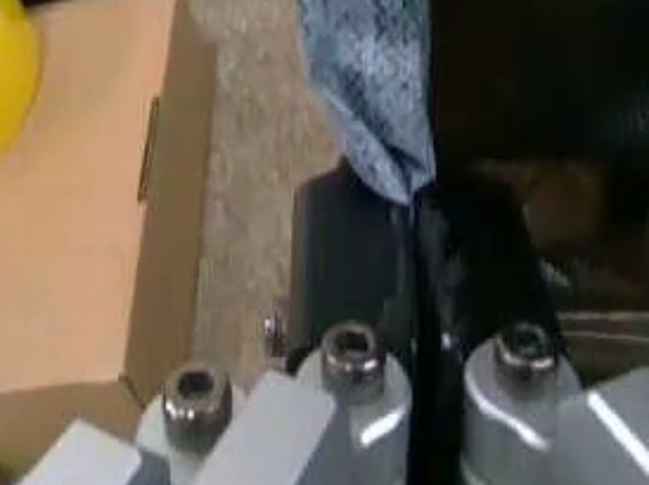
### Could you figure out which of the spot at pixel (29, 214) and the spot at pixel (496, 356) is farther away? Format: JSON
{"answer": "spot at pixel (29, 214)"}

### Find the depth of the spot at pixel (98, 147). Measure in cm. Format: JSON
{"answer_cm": 36.7}

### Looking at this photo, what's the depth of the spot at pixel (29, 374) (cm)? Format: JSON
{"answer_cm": 31.7}

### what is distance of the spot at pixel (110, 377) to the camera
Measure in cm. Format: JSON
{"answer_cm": 30.8}

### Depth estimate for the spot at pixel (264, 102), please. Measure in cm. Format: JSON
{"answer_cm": 43.6}

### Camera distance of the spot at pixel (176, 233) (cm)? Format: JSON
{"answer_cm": 37.2}

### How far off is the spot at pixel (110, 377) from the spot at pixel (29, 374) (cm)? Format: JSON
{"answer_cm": 3.7}

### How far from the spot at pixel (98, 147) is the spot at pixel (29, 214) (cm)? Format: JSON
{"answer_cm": 3.9}

